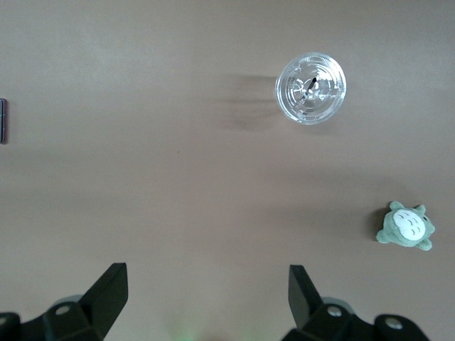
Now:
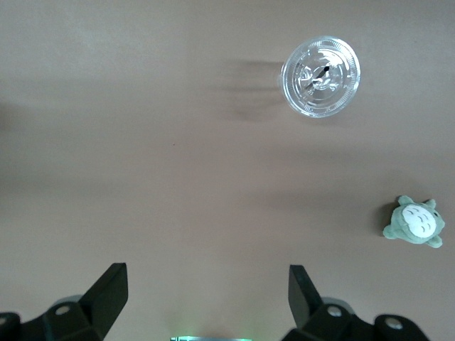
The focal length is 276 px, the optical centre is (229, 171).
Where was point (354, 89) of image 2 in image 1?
[341, 98]
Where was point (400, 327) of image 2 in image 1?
on the gripper
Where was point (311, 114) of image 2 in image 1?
[302, 121]
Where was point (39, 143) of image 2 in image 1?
[53, 150]
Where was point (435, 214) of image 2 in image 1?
[424, 218]
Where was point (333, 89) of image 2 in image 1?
[322, 98]
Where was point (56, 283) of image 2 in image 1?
[62, 286]
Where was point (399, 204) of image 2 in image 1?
[390, 210]
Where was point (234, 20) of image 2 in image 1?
[234, 40]
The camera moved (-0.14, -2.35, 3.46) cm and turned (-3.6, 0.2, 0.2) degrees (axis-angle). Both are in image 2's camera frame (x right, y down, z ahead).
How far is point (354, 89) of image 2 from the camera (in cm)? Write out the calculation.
In image 1: (341, 98)
Lens distortion: small
Without the rotation = (341, 98) rotated by (3.6, -0.2, -0.2) degrees = (342, 79)
Shift in x = 342 - 354 = -12 px
Pixels from centre = 342 - 229 = 113 px
Depth = (focal length * move right - pixels from centre * move ahead) / shift = (276 * (-0.14) - 113 * 3.46) / (-12) = (-38.64 - 390.98) / (-12) = -429.62 / (-12) = 35.8 cm
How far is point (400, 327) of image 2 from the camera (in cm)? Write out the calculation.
In image 1: it moves with the camera, so can't triangulate
Depth by eye ≈ 9.2 cm
